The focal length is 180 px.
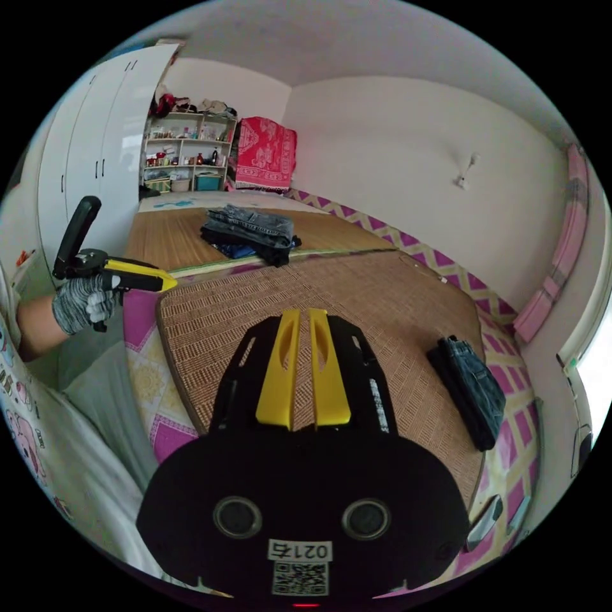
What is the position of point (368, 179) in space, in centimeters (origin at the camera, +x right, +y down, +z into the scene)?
(82.8, -180.3, 200.7)

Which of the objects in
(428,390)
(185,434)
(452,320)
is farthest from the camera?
(452,320)

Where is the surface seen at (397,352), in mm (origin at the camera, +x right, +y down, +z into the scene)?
(310, 144, 574)

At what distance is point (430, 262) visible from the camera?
1.836 metres

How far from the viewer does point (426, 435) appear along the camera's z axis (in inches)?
13.76

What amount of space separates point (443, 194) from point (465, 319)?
60.57 inches

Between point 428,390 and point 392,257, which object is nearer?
point 428,390

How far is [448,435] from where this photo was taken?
351 millimetres

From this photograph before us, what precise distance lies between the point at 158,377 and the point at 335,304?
615mm

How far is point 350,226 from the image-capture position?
2084mm

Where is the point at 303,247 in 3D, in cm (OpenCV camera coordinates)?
(-2.9, -39.0, 106.9)

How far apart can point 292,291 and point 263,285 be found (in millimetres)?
111

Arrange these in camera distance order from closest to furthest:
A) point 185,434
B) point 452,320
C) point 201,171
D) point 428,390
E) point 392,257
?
point 185,434
point 428,390
point 452,320
point 392,257
point 201,171

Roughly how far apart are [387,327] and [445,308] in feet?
2.368

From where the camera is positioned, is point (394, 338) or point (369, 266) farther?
point (369, 266)

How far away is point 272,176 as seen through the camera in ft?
8.445

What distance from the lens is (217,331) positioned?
0.450m

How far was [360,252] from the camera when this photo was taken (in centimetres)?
134.6

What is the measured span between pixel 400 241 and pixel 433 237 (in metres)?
0.420

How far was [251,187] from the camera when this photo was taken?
2.501 metres

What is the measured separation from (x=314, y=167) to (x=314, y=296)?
2951mm

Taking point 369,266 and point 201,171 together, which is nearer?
point 369,266

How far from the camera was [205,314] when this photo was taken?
483 mm
